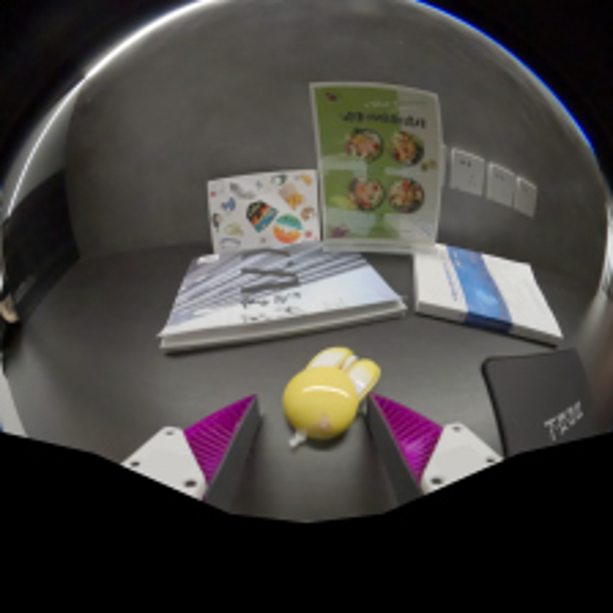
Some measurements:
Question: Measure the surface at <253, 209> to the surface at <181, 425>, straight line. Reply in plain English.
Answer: 0.384 m or so.

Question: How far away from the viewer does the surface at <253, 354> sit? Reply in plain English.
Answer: It's about 0.247 m away.

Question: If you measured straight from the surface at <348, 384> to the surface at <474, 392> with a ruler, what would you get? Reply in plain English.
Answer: I get 0.148 m.

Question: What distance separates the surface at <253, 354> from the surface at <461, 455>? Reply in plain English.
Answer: Somewhere around 0.217 m.

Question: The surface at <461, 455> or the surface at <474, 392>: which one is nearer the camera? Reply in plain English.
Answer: The closer one is the surface at <461, 455>.

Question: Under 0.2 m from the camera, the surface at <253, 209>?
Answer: no

